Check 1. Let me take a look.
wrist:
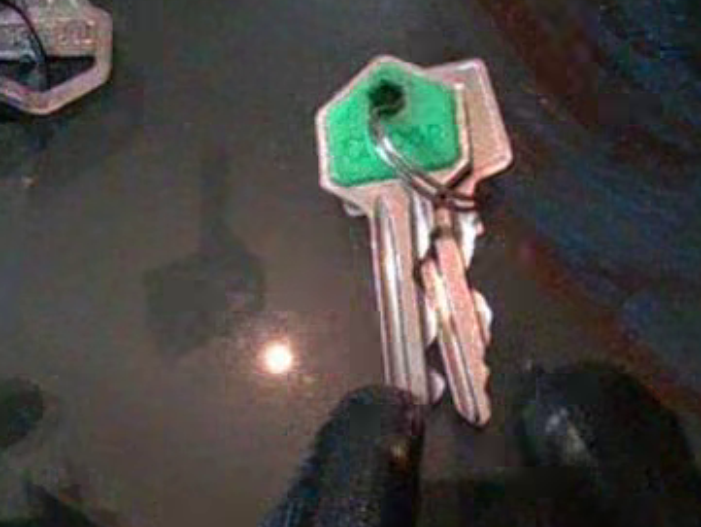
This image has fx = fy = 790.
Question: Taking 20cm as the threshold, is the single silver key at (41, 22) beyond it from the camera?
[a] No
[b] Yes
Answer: a

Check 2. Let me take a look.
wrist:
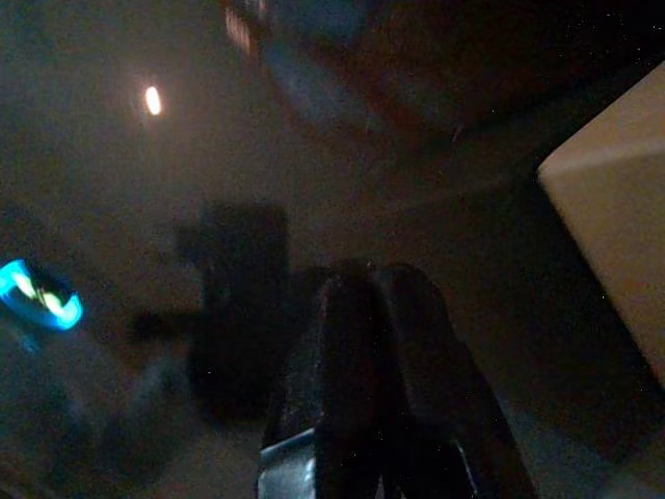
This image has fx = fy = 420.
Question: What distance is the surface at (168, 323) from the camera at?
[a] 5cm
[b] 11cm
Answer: b

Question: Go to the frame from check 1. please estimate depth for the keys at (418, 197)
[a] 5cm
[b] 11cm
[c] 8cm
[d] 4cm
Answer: b

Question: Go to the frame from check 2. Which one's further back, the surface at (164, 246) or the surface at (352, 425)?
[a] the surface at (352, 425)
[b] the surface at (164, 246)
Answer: b

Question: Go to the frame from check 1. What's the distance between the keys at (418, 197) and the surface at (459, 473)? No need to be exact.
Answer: 4cm.

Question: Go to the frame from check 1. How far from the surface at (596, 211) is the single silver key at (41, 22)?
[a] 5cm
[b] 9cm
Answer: b

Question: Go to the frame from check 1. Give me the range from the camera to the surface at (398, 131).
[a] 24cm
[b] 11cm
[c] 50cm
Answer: b

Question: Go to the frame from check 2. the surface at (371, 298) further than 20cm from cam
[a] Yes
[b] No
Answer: b

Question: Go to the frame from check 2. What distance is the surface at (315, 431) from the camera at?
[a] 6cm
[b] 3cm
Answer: a

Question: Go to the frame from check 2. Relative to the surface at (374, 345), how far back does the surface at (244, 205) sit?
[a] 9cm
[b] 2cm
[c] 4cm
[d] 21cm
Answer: c

